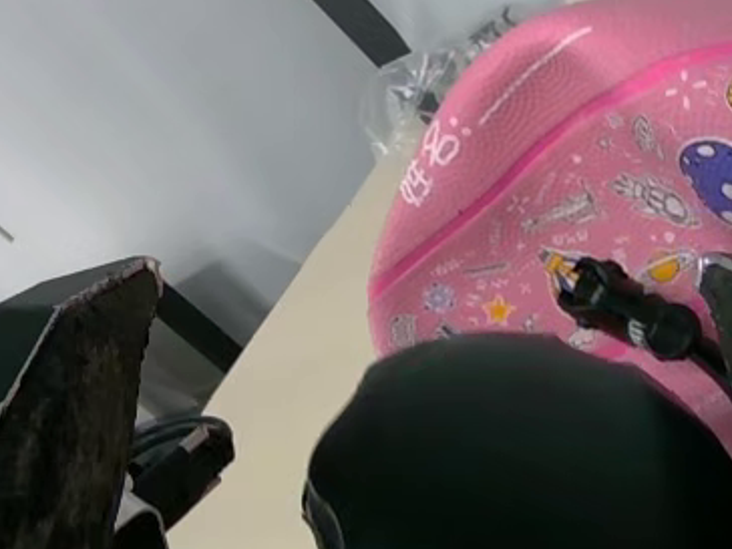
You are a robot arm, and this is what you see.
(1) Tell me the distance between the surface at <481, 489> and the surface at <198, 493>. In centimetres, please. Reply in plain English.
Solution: The surface at <481, 489> and the surface at <198, 493> sit about 15.2 cm from each other.
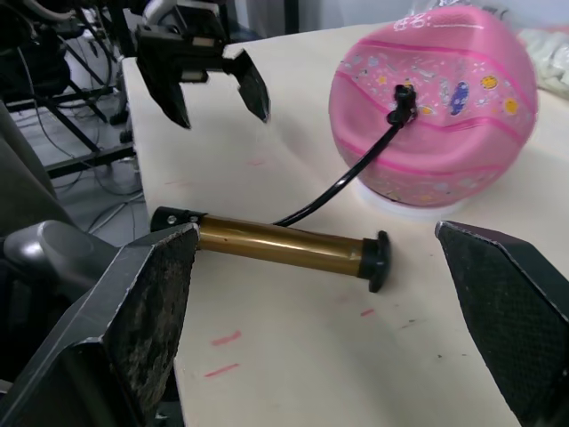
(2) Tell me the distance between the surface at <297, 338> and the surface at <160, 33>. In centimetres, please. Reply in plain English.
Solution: The surface at <297, 338> and the surface at <160, 33> sit about 24.9 cm from each other.
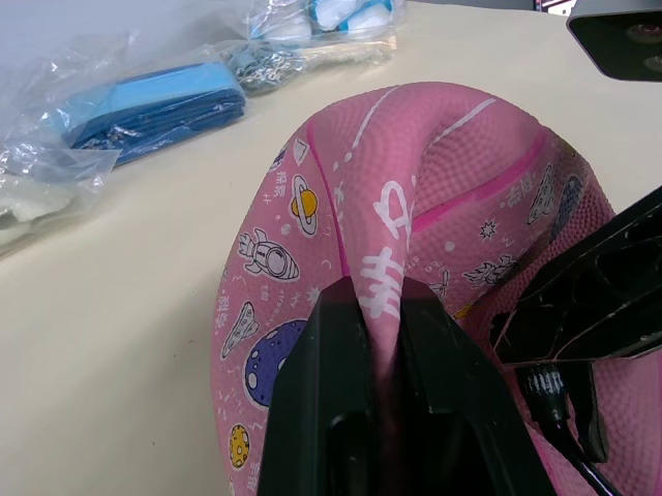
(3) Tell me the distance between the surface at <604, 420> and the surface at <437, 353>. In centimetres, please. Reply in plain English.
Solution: The surface at <604, 420> and the surface at <437, 353> sit about 8.3 cm from each other.
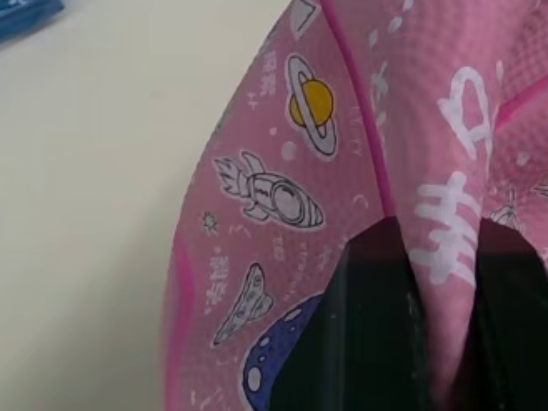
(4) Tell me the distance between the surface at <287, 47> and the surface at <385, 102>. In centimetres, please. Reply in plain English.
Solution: The surface at <287, 47> and the surface at <385, 102> sit about 4.8 cm from each other.
